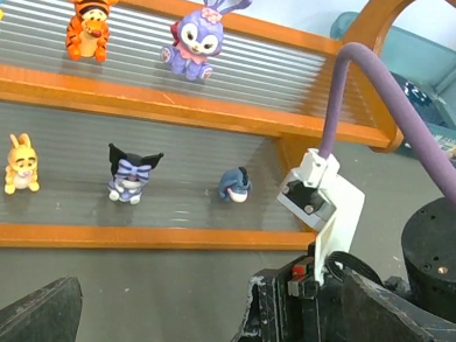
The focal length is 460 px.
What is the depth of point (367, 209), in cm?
62.9
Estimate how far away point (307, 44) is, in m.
0.475
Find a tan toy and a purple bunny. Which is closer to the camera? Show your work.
Tan toy: pixel (22, 156), depth ≈ 38.4 cm
Purple bunny: pixel (198, 32), depth ≈ 33.8 cm
Comparison: 33.8 < 38.4
Closer: purple bunny
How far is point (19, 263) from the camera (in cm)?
39.6
